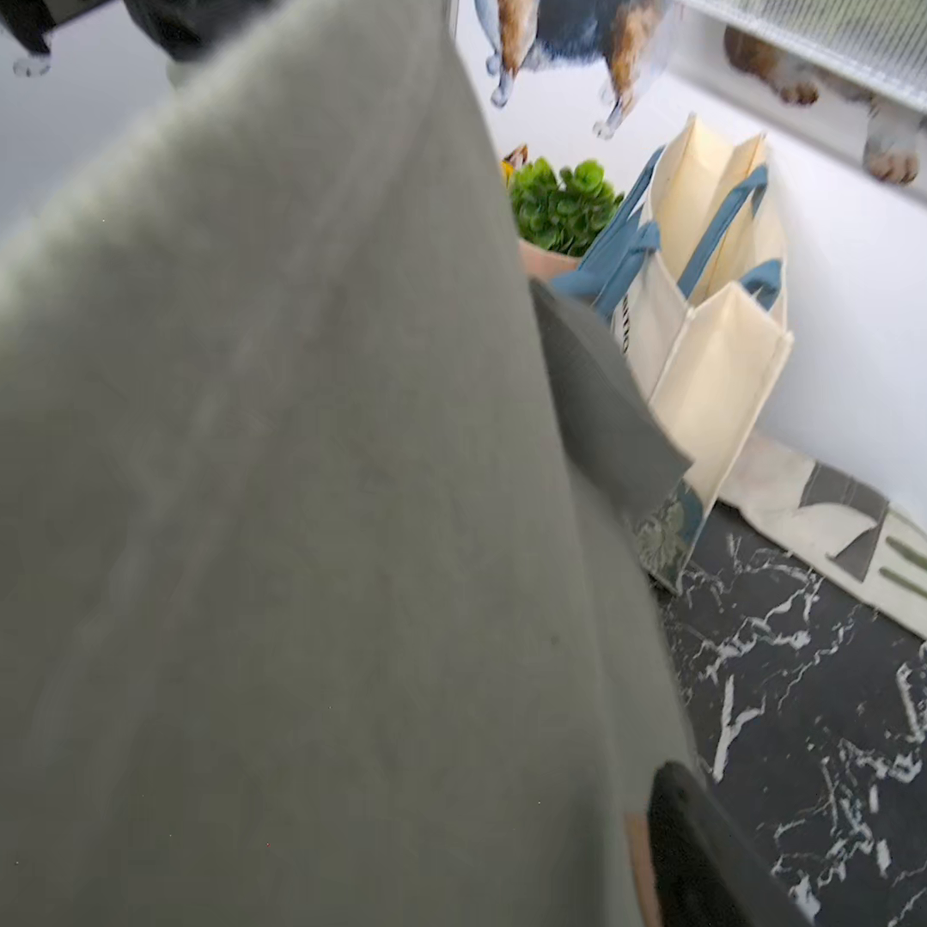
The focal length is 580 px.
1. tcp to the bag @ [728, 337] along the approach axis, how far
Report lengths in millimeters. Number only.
294
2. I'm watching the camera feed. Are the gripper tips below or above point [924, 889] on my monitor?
above
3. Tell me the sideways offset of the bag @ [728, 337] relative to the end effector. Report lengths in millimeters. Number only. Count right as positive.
141
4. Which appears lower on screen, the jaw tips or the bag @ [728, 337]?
the jaw tips
